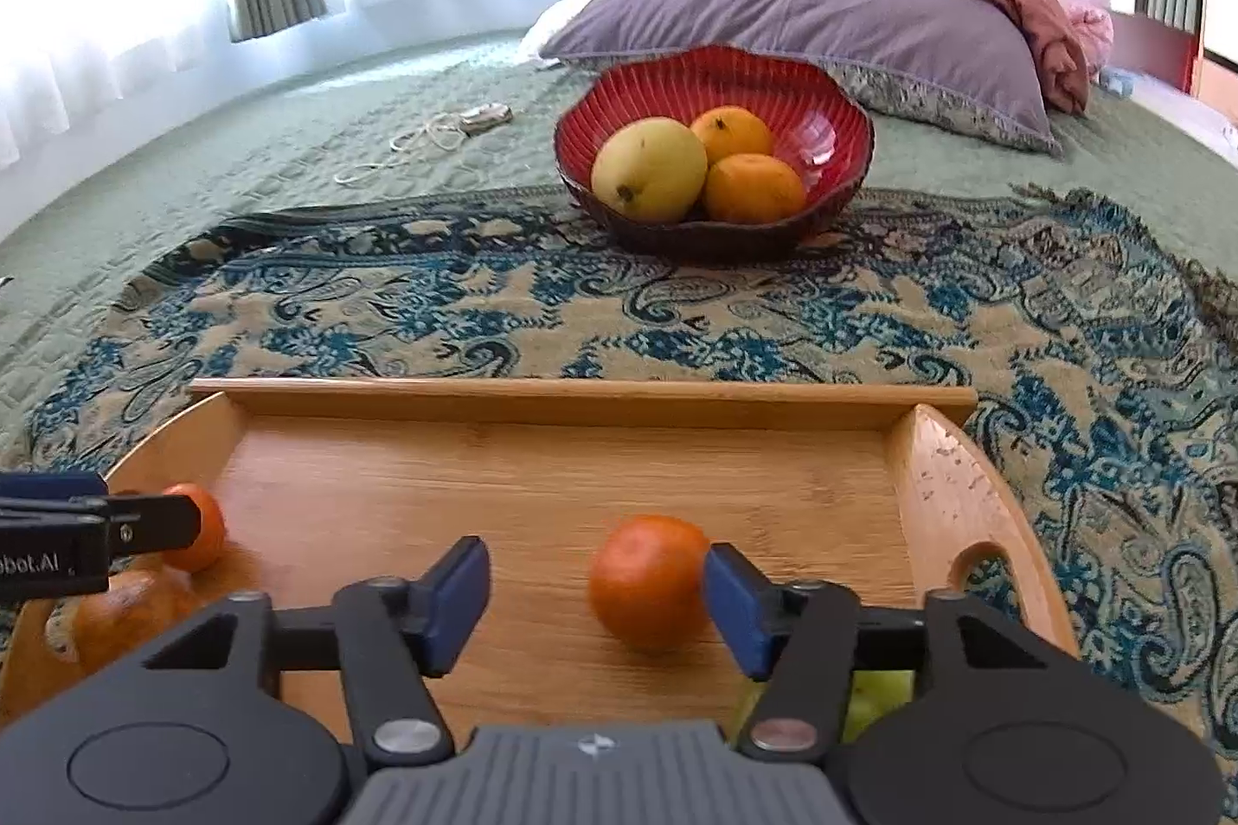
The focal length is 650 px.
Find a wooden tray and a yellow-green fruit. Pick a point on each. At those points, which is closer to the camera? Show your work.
Wooden tray: at (339, 482), depth ≈ 25.5 cm
Yellow-green fruit: at (651, 166), depth ≈ 37.0 cm
Comparison: 25.5 < 37.0
Answer: wooden tray
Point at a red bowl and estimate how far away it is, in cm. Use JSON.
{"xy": [824, 138], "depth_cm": 40.0}
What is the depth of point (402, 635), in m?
0.082
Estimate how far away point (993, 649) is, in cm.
7.1
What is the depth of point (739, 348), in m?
0.316
